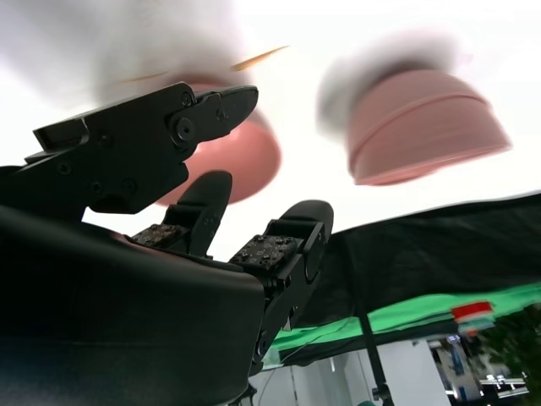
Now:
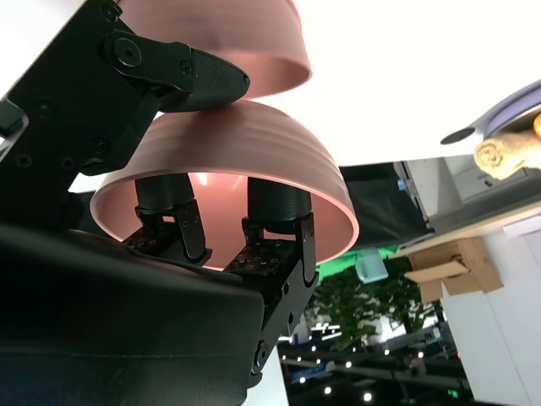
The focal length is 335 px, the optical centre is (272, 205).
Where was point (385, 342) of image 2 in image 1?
out of view
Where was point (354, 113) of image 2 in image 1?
[516, 147]
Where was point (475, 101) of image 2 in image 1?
out of view
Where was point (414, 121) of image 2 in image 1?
out of view
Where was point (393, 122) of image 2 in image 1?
out of view
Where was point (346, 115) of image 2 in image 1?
[507, 151]
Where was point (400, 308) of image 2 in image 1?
out of view
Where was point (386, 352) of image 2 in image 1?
out of view
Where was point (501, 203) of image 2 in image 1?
out of view
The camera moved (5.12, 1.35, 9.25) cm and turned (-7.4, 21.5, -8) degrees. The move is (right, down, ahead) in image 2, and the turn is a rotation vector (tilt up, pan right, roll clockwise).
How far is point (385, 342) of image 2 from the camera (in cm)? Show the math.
Same point in image 1: out of view, so can't triangulate
Depth by eye ≈ 487.5 cm
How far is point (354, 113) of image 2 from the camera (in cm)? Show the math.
Same point in image 1: (516, 147)
Lens distortion: small
Corrected for the turn = (516, 147) rotated by (7.4, -21.5, 8) degrees = (370, 137)
Disparity in y = 137 − 113 = 24 px
Pixels from centre = 137 − 205 = -68 px
Depth = (focal length × move down − pixels from centre × move ahead) / disparity = (335 × 1.35 − (-68) × 9.25) / 24 = (452.25 − (-629)) / 24 = 1081.25 / 24 = 45.1 cm
